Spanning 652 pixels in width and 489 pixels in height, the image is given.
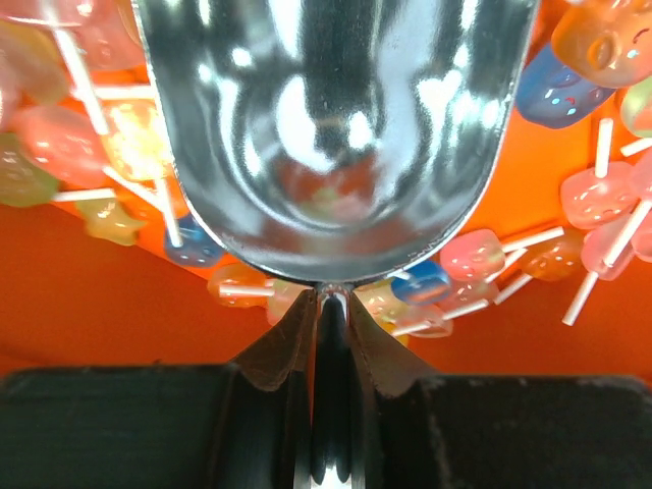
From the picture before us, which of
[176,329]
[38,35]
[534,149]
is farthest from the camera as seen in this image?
[176,329]

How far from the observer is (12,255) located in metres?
0.109

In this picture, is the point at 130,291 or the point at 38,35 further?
the point at 130,291

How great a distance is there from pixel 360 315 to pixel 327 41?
75 millimetres

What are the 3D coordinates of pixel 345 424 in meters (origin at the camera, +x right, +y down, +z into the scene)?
(0.003, 0.041, 0.095)

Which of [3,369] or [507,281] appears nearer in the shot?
[3,369]

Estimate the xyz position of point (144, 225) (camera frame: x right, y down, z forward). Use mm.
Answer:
(-62, -8, 129)

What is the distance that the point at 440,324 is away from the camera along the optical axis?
5.95 inches

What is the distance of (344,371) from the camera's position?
9.8 cm

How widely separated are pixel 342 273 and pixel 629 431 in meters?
0.071

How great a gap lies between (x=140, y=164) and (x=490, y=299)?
0.123m

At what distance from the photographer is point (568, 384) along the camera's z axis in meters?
0.035

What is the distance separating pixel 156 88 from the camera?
3.06 inches

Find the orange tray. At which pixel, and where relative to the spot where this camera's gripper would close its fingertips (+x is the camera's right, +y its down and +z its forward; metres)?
[92,306], offset (-0.070, -0.002, -0.032)

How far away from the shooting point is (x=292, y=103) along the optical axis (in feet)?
0.270

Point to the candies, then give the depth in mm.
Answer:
(600, 194), 114 mm

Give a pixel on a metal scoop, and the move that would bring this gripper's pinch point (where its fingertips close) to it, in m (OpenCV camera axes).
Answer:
(336, 133), offset (0.002, -0.043, -0.063)

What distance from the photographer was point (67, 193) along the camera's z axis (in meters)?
0.118

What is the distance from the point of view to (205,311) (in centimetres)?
14.5

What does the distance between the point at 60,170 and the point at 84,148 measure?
0.53 inches
